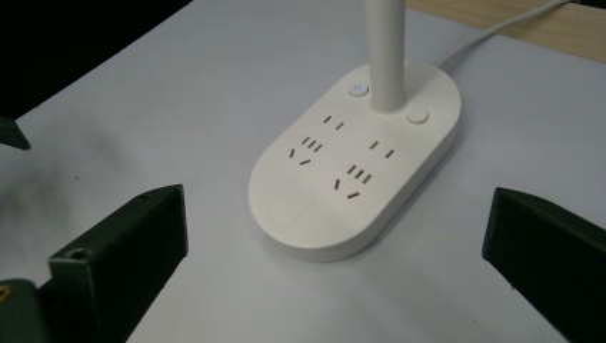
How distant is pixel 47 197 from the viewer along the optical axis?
0.318 m

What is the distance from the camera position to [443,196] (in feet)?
0.698

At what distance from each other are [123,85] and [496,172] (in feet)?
1.386

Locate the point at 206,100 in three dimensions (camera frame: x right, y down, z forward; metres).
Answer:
(-0.104, -0.076, 0.336)

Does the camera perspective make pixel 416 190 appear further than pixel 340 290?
Yes

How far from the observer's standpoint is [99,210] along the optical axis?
11.39 inches

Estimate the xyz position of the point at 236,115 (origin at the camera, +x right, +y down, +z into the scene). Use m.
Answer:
(-0.066, -0.056, 0.311)

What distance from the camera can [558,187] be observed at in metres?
0.196

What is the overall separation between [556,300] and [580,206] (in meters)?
0.161

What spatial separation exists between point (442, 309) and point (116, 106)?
397mm

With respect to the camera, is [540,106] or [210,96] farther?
[210,96]

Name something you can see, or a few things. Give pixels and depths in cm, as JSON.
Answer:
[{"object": "small button", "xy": [356, 89], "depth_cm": 24.3}, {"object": "stem", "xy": [386, 49], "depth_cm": 18.1}]

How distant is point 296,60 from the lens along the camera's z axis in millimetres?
332

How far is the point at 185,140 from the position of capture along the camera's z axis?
12.25 inches

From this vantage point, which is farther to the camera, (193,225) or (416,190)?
(193,225)

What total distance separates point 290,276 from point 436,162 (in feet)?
0.419

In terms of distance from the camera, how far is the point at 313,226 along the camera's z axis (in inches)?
7.58

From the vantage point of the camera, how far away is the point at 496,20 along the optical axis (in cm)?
31.6
